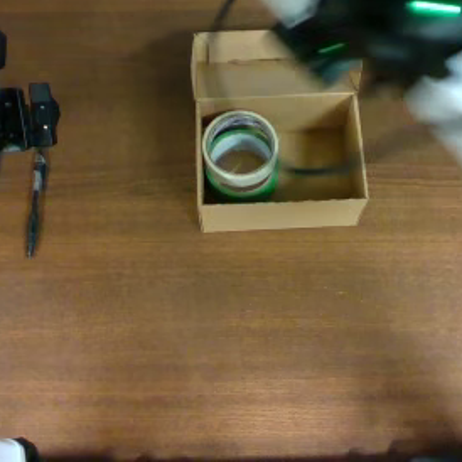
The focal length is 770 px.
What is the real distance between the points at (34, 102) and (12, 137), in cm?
4.5
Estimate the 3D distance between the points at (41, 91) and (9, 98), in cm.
3.6
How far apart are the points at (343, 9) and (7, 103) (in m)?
0.398
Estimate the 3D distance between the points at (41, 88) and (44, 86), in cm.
0.4
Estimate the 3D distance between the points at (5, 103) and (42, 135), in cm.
5.0
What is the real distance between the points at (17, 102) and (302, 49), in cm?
31.2
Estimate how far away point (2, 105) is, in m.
0.778
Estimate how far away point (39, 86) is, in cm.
79.8
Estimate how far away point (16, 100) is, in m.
0.775
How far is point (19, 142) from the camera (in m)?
0.781
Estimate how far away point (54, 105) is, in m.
0.854
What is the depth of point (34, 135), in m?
0.799
